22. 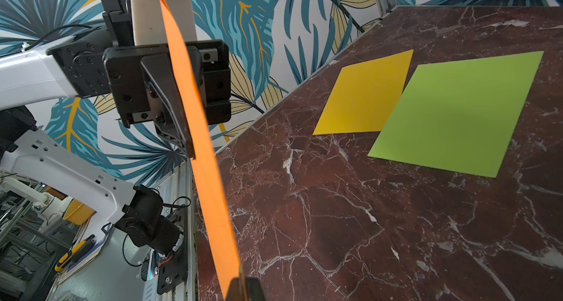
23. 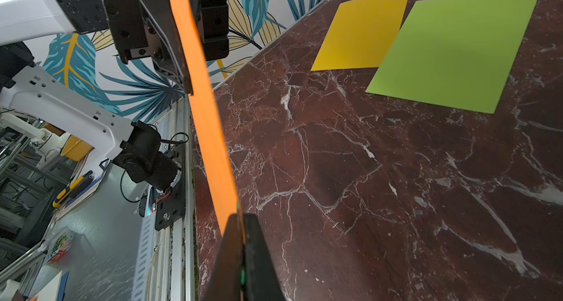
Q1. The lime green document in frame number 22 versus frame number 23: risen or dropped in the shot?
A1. dropped

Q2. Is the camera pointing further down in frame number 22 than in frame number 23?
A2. no

